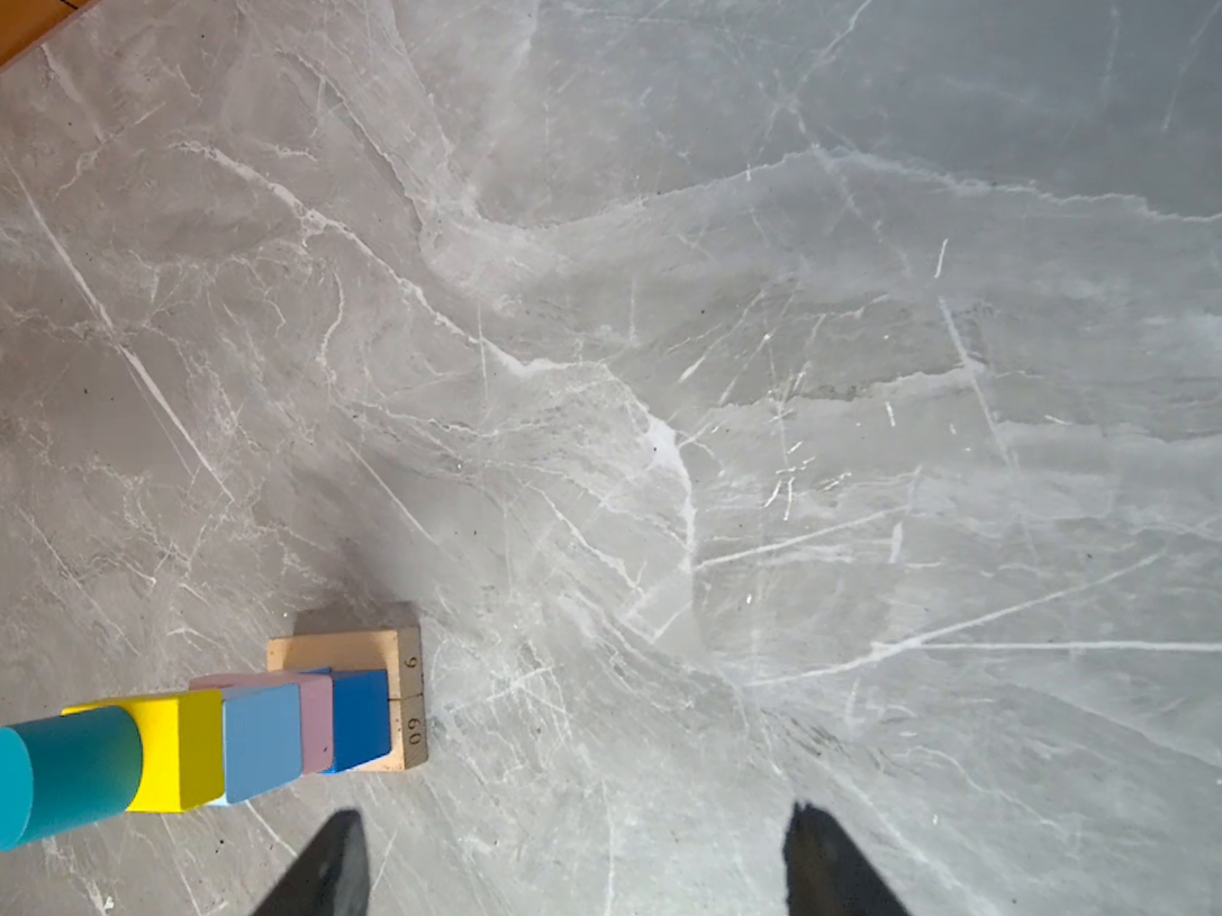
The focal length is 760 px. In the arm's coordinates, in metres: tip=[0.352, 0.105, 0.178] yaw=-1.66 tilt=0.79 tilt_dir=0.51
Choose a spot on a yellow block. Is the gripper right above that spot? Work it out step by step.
Yellow block: pixel (177, 751)
Where the gripper would land: (828, 668)
Gap right in the image ≈ -0.165 m
Gap up in the image ≈ -0.020 m
Image right, in the arm's axes = (cos(yaw), sin(yaw)) = (cos(-1.66), sin(-1.66)) = (-0.089, -0.996)
Image up, in the arm's axes = (-sin(yaw), cos(yaw)) = (0.996, -0.089)
Move = gap right × image right + gap up × image up = -0.165 × (-0.089, -0.996) + (-0.020) × (0.996, -0.089) = (-0.005, 0.166) m
New position = tip + move = (0.352, 0.105) + (-0.005, 0.166) = (0.347, 0.271) m
Length of the move = √((-0.005)² + 0.166²) = 0.166 m
Lined up (within 0.02 m)? 0.166 ≥ 0.02, so no
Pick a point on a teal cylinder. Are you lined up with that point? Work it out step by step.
Teal cylinder: pixel (55, 779)
Where the gripper would land: (828, 668)
Gap right in the image ≈ -0.180 m
Gap up in the image ≈ -0.023 m
Image right, in the arm's axes = (cos(yaw), sin(yaw)) = (cos(-1.66), sin(-1.66)) = (-0.089, -0.996)
Image up, in the arm's axes = (-sin(yaw), cos(yaw)) = (0.996, -0.089)
Move = gap right × image right + gap up × image up = -0.180 × (-0.089, -0.996) + (-0.023) × (0.996, -0.089) = (-0.007, 0.181) m
New position = tip + move = (0.352, 0.105) + (-0.007, 0.181) = (0.345, 0.286) m
Length of the move = √((-0.007)² + 0.181²) = 0.181 m
Lined up (within 0.02 m)? 0.181 ≥ 0.02, so no
